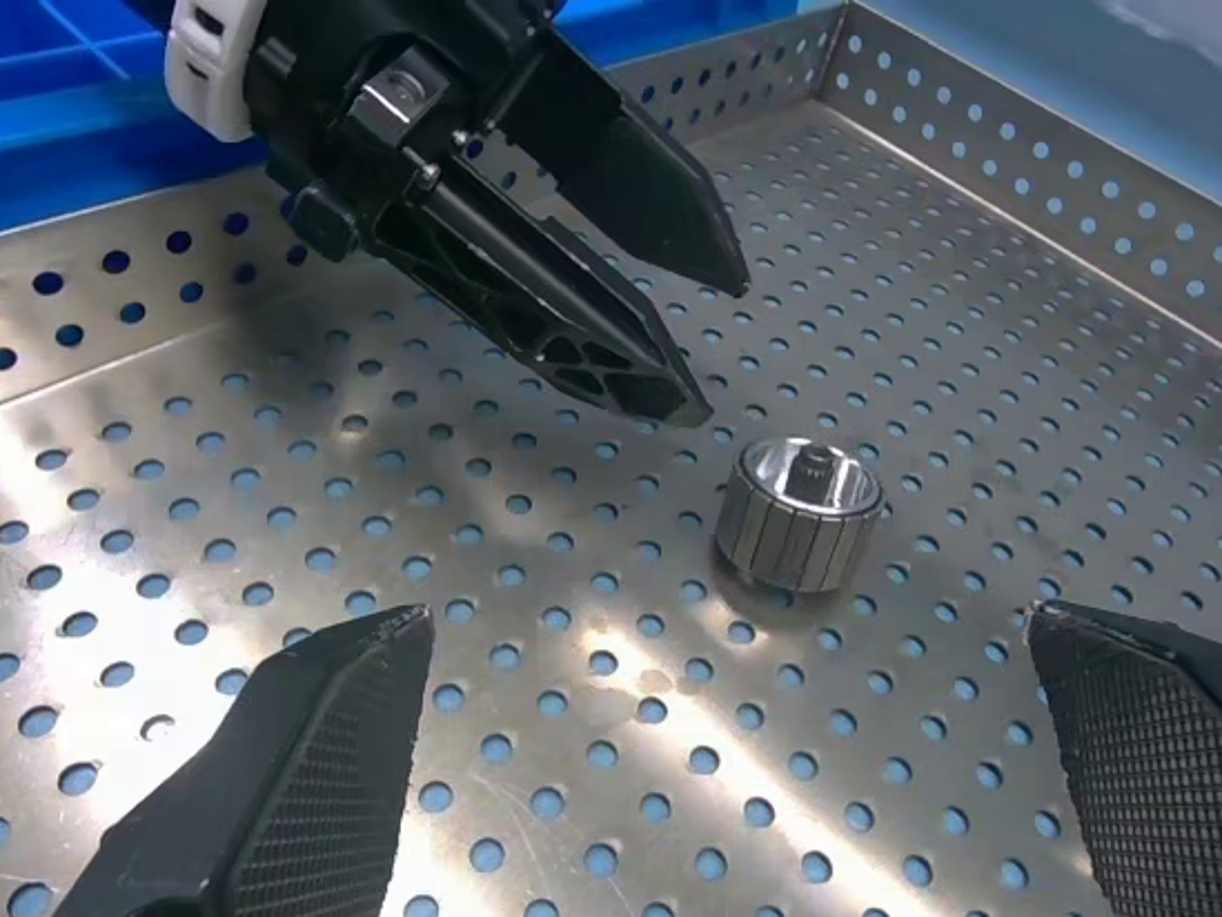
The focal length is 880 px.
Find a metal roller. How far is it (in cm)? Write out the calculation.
Position in the image: (804, 501)
Edge pixels: (774, 586), (822, 443)
Apparent size = √((822 - 774)² + (586 - 443)²) = 151 px
Real size ≈ 3.9 cm
Distance = focal length · real size / apparent size = 880 · 3.9 / 151 = 22.7 cm
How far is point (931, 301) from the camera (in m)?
0.335
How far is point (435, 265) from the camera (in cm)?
19.2
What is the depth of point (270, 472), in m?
0.224
